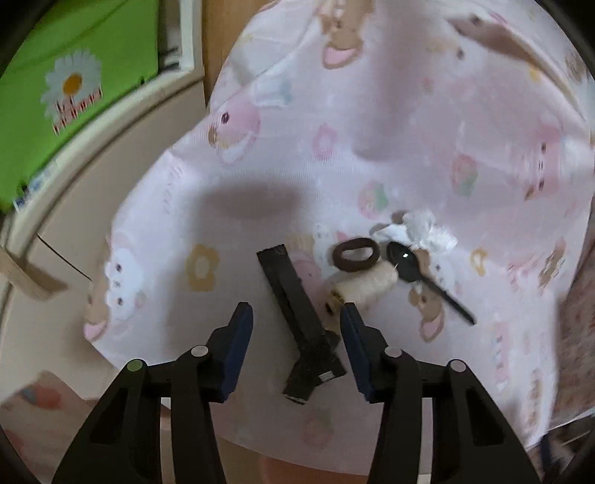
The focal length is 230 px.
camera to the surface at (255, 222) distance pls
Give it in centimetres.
17.4
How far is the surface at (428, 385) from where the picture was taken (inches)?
2.4
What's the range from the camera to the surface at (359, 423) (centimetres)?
11.2
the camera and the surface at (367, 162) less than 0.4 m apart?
Yes.
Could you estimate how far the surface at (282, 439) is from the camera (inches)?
4.1
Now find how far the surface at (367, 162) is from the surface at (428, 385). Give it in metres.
0.154
